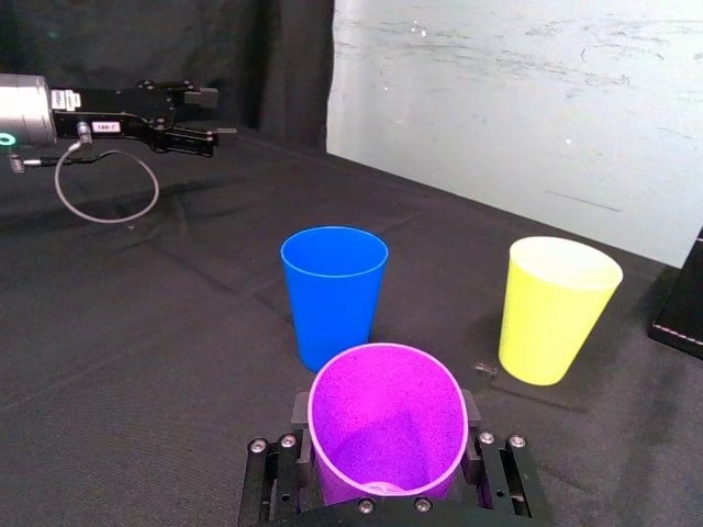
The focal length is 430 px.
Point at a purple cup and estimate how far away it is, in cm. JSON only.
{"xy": [385, 422], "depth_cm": 18.5}
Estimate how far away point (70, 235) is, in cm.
43.0
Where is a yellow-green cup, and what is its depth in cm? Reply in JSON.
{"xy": [555, 309], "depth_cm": 24.3}
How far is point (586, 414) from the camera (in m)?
0.262
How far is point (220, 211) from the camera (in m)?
0.498
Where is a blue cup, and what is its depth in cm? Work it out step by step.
Pixel: (332, 290)
Edge pixels: (289, 303), (380, 287)
Apparent span = √((380 − 289)² + (303 − 287)²) = 92 px
Physical span ≈ 5.5 cm
Distance from the camera = focal length × physical span / apparent span = 430 × 5.5 / 92 = 25.7 cm
